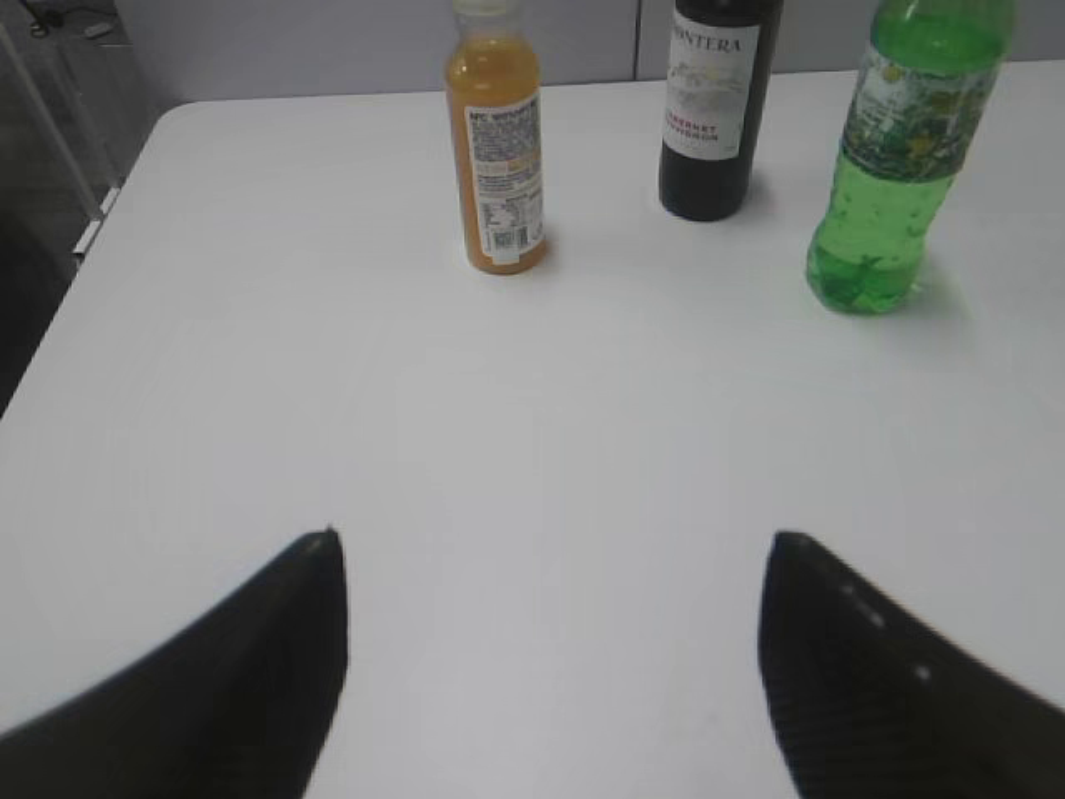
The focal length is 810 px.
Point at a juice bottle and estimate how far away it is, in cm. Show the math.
Position in the image: (496, 150)
Endpoints: (453, 138), (541, 136)
Size in the image = √((541 − 453)² + (138 − 136)²) = 88 px
True size ≈ 5.1 cm
Distance = focal length × true size / size in the image = 810 × 5.1 / 88 = 46.9 cm
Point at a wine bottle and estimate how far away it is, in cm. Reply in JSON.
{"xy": [719, 109], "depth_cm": 49.7}
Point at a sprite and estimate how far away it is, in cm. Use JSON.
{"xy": [899, 167], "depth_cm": 41.3}
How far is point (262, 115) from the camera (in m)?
0.67
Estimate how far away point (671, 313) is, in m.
0.51
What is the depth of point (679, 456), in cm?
43.4
